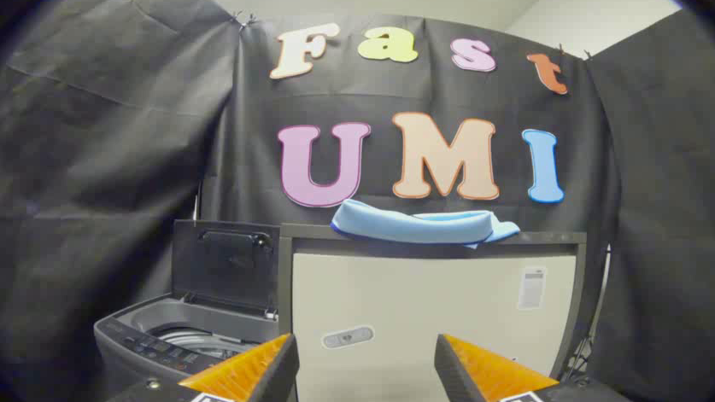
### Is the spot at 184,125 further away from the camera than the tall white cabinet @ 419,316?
Yes.

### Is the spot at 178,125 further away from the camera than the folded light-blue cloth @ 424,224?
Yes.

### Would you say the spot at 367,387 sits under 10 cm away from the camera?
No.

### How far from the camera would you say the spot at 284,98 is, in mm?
Approximately 901 mm.

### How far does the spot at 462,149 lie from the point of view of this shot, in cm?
It's 80.5 cm away.

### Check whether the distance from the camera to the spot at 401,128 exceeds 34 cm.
Yes.

